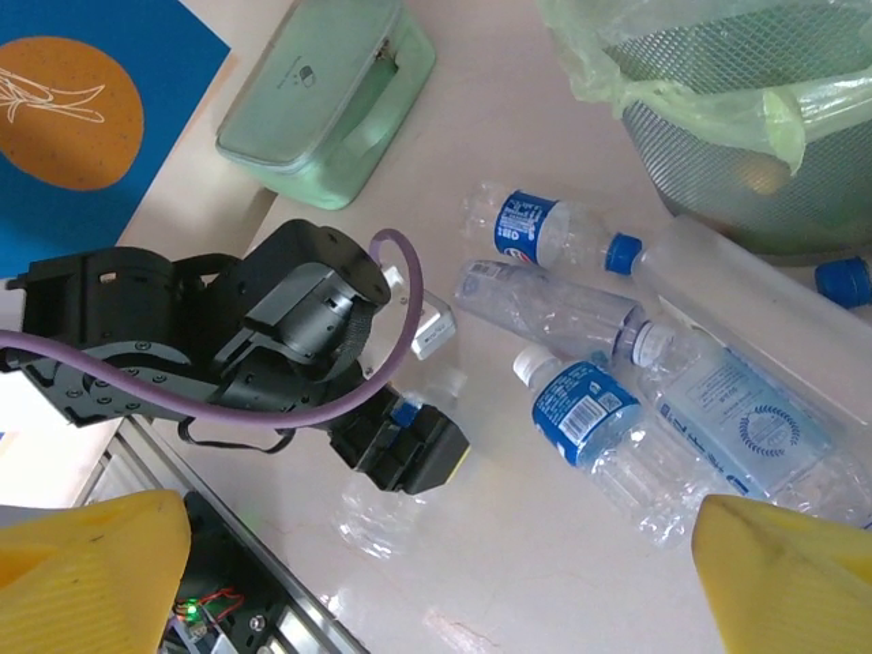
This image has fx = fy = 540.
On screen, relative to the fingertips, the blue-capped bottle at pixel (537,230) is higher.
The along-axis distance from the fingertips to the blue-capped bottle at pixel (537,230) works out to 13.7 inches.
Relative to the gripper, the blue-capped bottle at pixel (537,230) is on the right.
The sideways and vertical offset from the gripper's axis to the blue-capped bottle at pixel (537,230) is 3.1 inches right and 2.0 inches down.
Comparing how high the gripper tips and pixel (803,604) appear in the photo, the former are higher.
